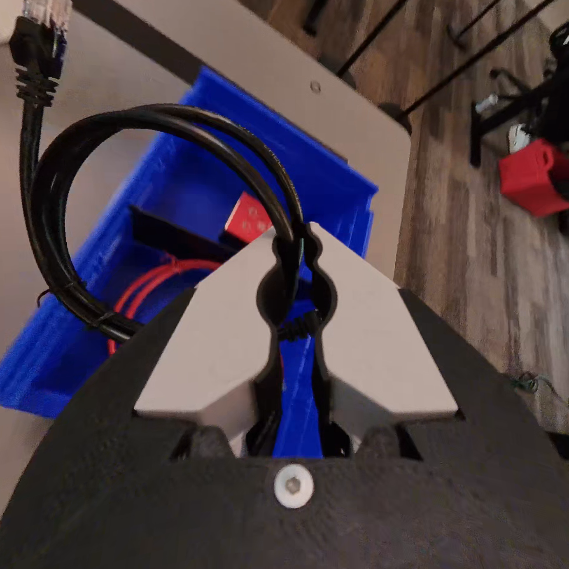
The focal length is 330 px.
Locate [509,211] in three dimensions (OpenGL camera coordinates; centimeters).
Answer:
(146.8, 48.7, -205.6)

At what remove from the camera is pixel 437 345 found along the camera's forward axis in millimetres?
78

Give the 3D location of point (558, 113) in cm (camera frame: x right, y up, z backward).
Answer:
(171.1, 107.9, -190.4)

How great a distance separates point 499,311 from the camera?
1.758m

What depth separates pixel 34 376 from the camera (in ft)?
0.760

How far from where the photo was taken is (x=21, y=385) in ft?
0.712

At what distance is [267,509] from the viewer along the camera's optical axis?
5.0 cm

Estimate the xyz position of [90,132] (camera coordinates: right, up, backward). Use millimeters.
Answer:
(-69, 56, -118)

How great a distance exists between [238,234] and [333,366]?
29.0 centimetres

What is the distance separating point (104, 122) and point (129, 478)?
111 millimetres

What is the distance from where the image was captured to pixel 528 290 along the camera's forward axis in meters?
1.942

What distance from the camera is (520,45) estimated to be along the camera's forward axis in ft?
9.507

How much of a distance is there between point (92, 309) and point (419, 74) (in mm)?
2429

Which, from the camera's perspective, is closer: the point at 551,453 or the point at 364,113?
the point at 551,453

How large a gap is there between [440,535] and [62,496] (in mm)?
56

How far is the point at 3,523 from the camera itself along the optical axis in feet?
0.177

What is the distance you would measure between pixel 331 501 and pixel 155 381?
4.1 cm

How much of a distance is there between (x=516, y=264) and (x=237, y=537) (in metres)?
2.379

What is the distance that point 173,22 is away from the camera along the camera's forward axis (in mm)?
397
